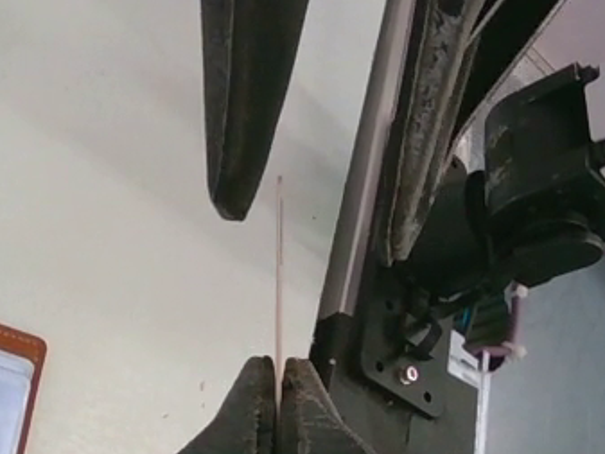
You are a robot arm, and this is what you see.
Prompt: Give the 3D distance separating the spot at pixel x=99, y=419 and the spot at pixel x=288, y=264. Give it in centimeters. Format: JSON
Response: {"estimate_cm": 14.2}

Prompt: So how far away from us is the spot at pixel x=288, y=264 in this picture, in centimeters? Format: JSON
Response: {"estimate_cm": 41.6}

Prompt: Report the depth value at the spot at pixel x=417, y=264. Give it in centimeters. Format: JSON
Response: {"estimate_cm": 44.8}

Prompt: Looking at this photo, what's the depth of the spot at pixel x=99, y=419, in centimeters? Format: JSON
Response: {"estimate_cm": 31.0}

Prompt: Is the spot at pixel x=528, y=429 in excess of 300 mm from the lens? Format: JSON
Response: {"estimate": true}

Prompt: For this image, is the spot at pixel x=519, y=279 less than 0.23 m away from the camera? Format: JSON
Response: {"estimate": false}

